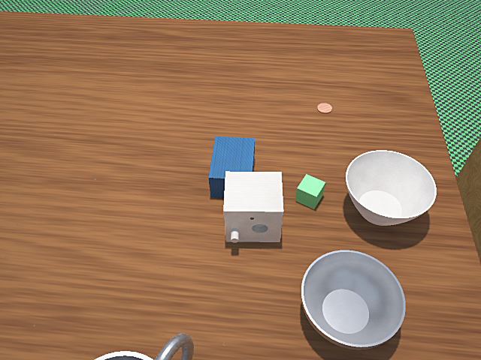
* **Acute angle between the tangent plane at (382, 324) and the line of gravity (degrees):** 43°
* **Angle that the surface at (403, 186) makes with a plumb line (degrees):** 29°
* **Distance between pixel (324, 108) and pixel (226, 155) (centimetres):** 19.2 centimeters
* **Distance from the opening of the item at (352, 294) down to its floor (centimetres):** 3.7 centimeters
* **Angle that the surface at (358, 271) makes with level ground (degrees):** 55°
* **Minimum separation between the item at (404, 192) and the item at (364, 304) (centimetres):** 4.5 centimeters
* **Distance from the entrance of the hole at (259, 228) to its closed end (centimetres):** 0.9 centimeters
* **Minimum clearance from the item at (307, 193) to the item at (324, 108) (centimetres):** 14.3 centimeters
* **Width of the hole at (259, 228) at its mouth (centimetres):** 1.8 centimeters
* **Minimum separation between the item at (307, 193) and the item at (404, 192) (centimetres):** 2.7 centimeters
